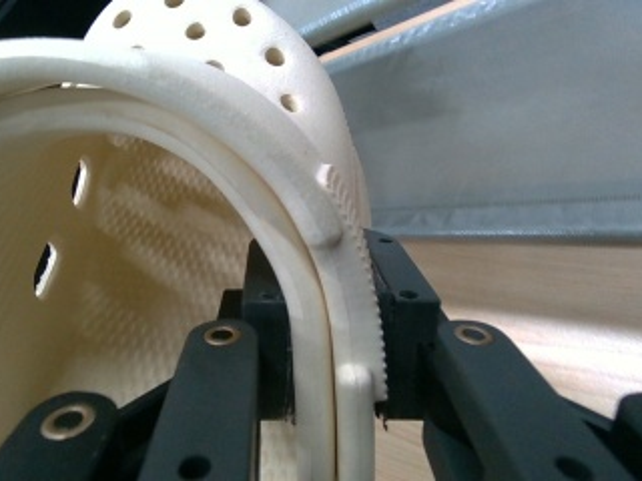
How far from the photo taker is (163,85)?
62mm

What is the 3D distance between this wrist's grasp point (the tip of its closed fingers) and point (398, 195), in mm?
291

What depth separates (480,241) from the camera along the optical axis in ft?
1.052

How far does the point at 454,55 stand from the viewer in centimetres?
41.8

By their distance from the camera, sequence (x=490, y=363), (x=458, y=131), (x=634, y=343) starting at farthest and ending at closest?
(x=458, y=131), (x=634, y=343), (x=490, y=363)

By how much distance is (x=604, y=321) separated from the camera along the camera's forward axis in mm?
250

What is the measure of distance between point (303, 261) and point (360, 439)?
0.031 m

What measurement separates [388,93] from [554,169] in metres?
0.210

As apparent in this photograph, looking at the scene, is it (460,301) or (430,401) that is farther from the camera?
(460,301)

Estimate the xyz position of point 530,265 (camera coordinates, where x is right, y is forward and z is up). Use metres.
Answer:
(0.133, 0.291, -0.016)

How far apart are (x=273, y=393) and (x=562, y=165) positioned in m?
0.300

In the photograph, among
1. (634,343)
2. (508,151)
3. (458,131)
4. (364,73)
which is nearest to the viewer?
(634,343)

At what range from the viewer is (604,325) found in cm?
24.9

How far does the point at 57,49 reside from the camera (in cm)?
6.1

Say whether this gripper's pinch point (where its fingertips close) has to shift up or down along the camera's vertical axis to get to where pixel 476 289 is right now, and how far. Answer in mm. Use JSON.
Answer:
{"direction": "down", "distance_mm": 27}

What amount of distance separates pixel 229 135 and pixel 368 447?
5.6 centimetres

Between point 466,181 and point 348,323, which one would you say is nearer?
point 348,323

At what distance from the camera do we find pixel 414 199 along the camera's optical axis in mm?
378

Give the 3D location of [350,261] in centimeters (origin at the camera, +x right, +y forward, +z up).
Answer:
(0.5, 7.2, -0.3)

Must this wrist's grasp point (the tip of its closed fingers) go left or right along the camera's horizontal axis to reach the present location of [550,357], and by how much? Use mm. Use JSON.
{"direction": "right", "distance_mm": 130}

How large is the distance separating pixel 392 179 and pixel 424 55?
0.132 meters

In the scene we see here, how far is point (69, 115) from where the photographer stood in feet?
0.226

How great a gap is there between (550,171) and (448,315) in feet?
0.399

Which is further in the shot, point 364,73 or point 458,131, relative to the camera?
point 364,73

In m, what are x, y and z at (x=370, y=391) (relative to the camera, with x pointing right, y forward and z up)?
(0.008, 0.072, -0.025)

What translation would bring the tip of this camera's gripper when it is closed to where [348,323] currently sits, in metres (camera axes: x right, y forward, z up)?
(0.006, -0.040, -0.007)

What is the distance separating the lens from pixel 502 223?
0.316 m
